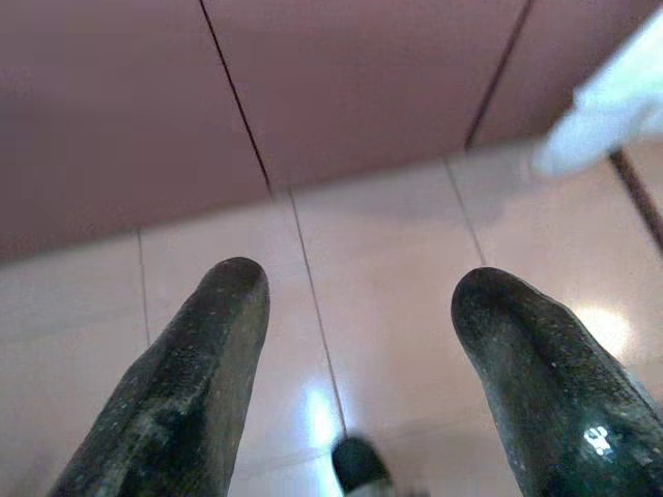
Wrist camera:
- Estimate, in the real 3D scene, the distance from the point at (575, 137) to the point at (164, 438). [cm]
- Around 77.5 cm, point to point.
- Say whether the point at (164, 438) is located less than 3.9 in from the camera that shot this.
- Yes.
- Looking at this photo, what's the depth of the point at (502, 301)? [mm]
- It's about 82 mm away.
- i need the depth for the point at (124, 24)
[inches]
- Its depth is about 15.3 in.
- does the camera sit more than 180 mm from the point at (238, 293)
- No.
